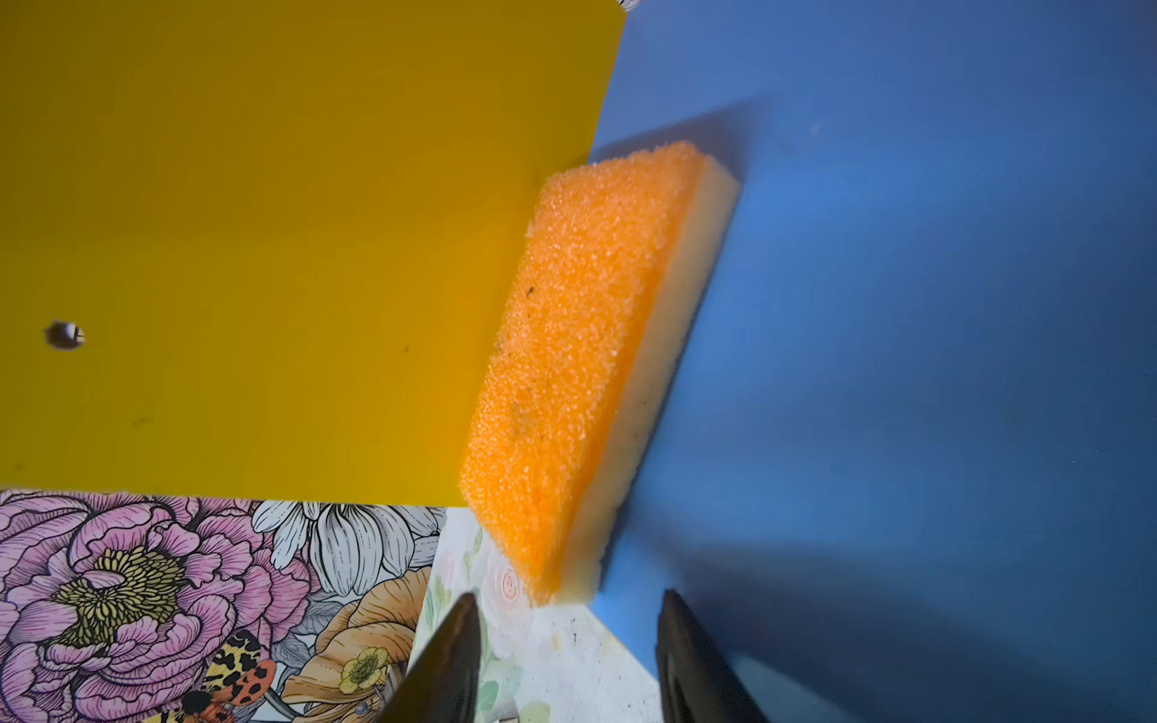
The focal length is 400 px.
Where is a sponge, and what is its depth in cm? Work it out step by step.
Pixel: (628, 224)
Opposite edges: (509, 556), (655, 151)
Span in pixels = √((655 − 509)² + (556 − 151)²) = 431 px
True span ≈ 11.4 cm
Distance = focal length × true span / span in pixels = 400 × 11.4 / 431 = 10.6 cm
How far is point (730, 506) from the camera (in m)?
0.092
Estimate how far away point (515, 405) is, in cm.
13.4
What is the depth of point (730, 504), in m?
0.092
